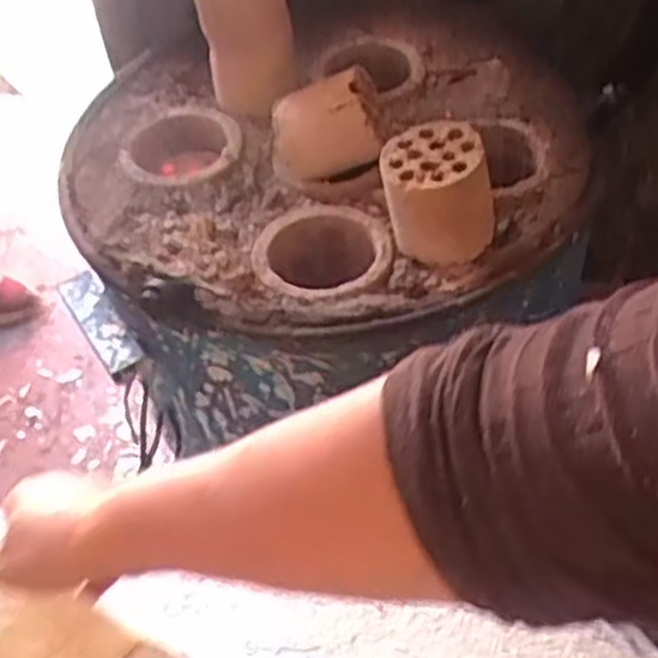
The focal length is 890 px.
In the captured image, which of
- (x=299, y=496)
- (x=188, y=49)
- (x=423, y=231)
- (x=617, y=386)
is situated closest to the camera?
(x=617, y=386)

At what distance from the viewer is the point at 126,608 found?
58.3 cm

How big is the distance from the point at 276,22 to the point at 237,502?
0.773 metres

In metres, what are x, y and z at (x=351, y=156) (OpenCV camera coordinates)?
(0.025, -0.188, 0.967)

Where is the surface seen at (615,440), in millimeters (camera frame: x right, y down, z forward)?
(75, 29, 229)

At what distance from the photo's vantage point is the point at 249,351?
824mm

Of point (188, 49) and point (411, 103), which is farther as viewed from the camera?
point (188, 49)

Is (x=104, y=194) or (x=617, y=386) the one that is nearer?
(x=617, y=386)

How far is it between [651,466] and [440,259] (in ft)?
2.165

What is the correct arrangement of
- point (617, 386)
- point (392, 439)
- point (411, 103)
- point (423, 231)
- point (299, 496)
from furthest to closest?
point (411, 103), point (423, 231), point (299, 496), point (392, 439), point (617, 386)

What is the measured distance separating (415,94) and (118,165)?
0.372 meters

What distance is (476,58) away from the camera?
3.676 ft

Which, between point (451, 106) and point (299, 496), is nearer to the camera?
point (299, 496)

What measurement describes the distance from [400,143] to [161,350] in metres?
0.318

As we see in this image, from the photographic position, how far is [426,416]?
29.4cm

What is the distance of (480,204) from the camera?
2.811 feet

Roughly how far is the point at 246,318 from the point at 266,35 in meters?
0.388

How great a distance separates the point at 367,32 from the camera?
3.799 ft

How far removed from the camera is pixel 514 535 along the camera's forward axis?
271 mm

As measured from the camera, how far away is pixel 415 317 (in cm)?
78.6

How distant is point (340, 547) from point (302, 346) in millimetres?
479

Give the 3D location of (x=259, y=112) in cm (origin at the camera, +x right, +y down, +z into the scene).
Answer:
(-8.4, -26.4, 108.7)

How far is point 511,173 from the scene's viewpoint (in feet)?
3.464
